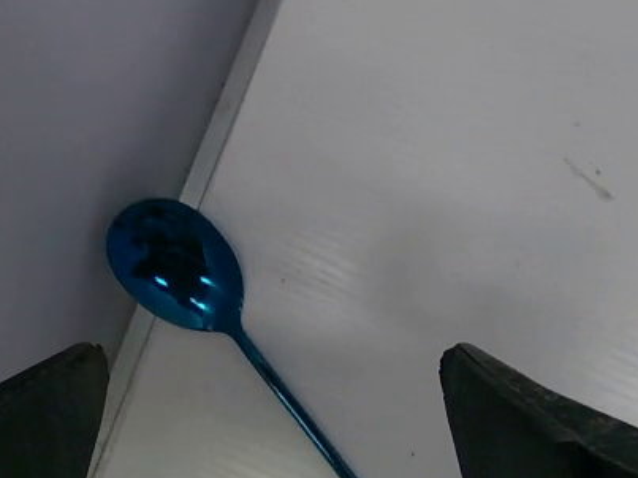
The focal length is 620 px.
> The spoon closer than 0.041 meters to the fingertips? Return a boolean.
false
